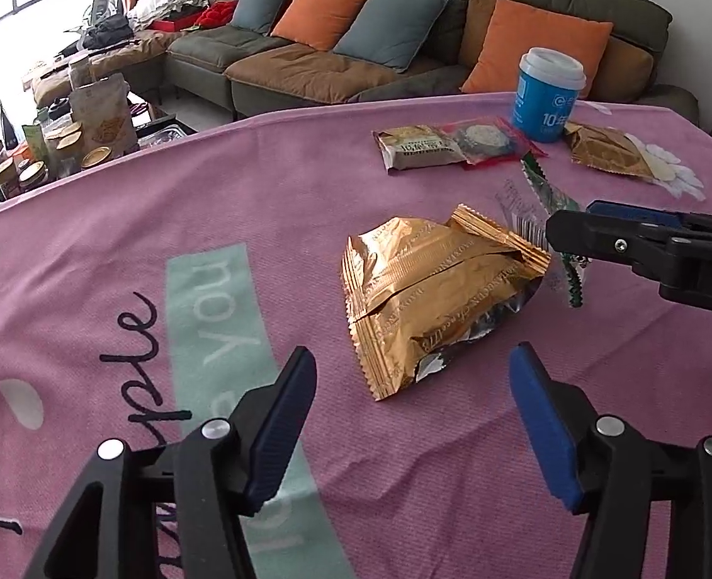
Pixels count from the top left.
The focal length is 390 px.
Need to know the nearer one: the spot at pixel (559, 384) or the spot at pixel (366, 176).
Looks like the spot at pixel (559, 384).
In terms of distance from the camera, by what margin does the spot at pixel (457, 62) exceed the spot at pixel (393, 450)? Report lengths in meters.
About 1.093 metres further away.
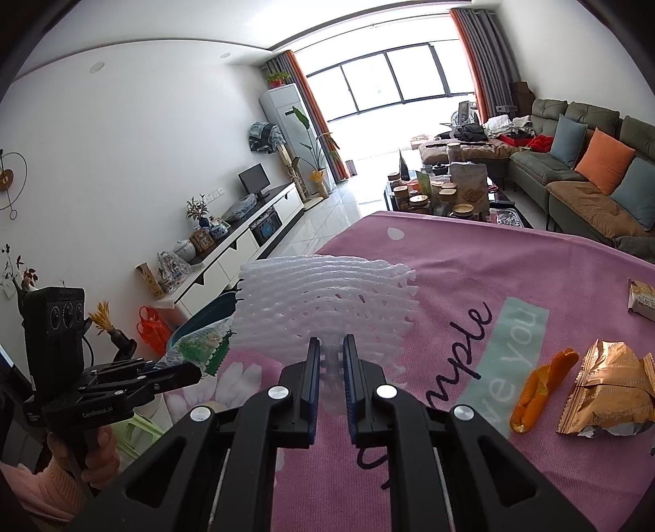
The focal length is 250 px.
Need to know the nearer one: the spot at pixel (221, 138) or the spot at pixel (452, 111).
Looks like the spot at pixel (221, 138).
In terms of distance from the camera, by what margin does the spot at pixel (158, 307) exceed the spot at pixel (289, 339)? Report lengths in meters.
About 1.319 metres further away.
